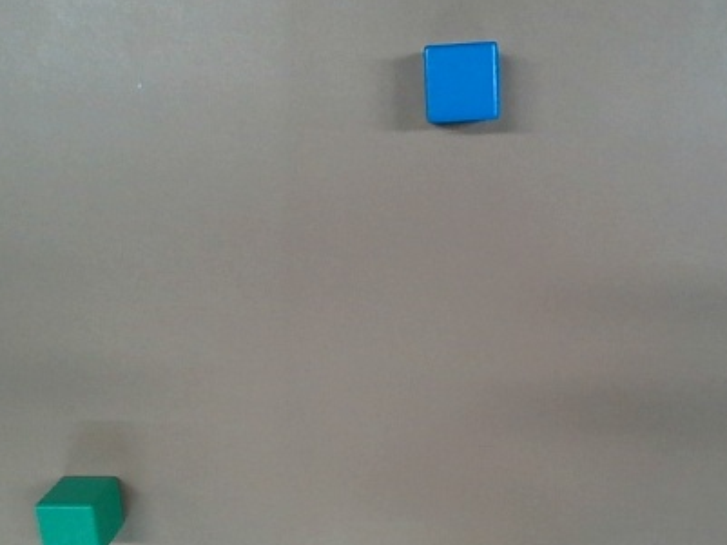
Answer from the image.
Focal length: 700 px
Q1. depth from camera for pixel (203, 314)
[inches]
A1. 22.7 inches

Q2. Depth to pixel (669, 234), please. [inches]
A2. 21.0 inches

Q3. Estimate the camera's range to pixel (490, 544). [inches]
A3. 23.8 inches

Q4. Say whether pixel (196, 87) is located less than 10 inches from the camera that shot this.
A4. no

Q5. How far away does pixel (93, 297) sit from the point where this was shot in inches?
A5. 22.9 inches

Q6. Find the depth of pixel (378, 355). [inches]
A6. 22.5 inches

